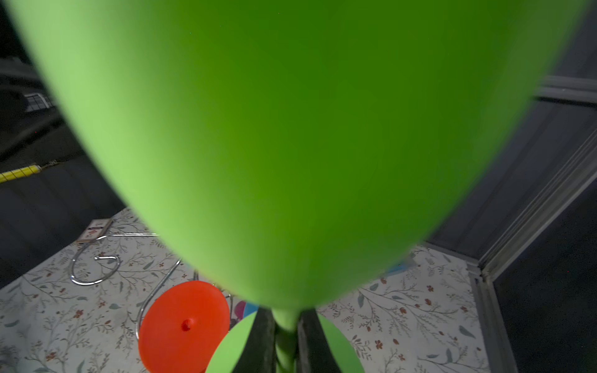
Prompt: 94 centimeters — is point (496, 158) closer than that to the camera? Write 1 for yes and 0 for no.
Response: 1

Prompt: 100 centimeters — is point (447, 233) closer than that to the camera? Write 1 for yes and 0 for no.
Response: 1

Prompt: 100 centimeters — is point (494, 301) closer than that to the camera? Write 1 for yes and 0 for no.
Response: 1

